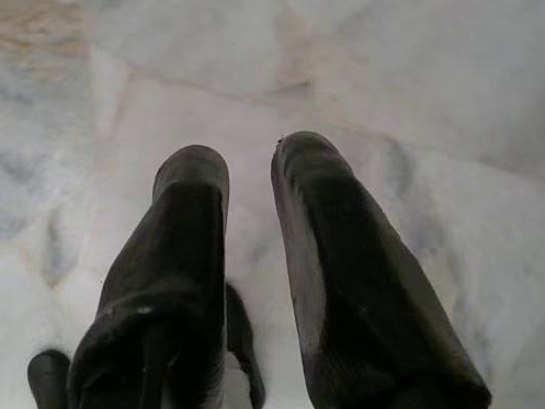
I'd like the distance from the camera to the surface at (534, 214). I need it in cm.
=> Around 64.9 centimetres.
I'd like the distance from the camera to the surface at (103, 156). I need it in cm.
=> Around 64.8 centimetres.
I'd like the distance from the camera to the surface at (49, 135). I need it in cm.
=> Around 65.1 centimetres.
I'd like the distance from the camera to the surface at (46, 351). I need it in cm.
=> Around 63.5 centimetres.
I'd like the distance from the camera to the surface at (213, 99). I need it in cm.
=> Around 65.1 centimetres.
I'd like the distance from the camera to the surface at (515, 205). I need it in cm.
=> Around 64.9 centimetres.
